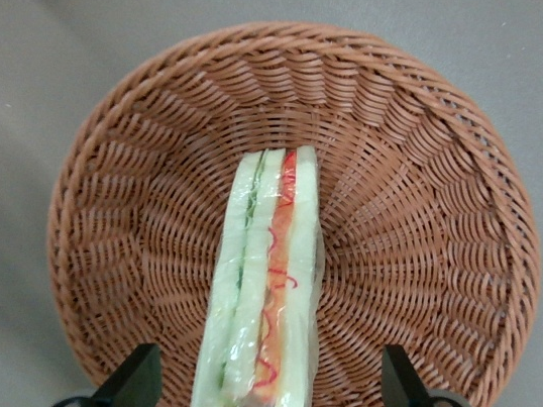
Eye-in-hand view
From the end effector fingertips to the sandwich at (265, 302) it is 0.028 m.
